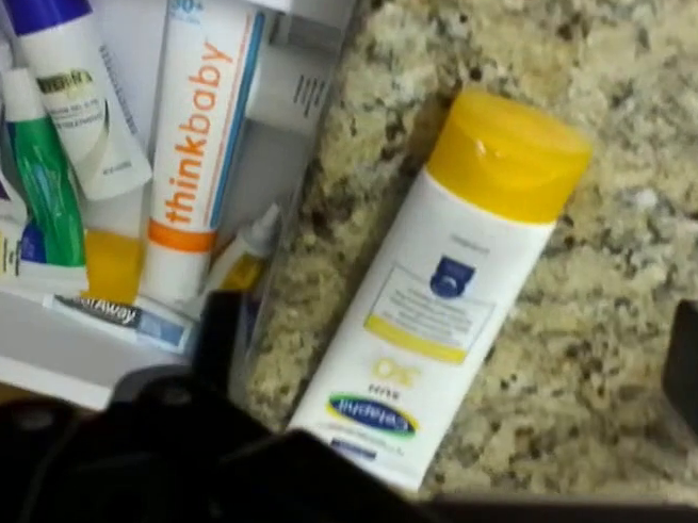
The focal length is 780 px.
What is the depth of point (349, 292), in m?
0.286
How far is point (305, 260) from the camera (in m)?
0.284
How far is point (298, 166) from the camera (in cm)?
38.8
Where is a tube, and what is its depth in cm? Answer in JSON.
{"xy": [213, 35], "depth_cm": 36.3}
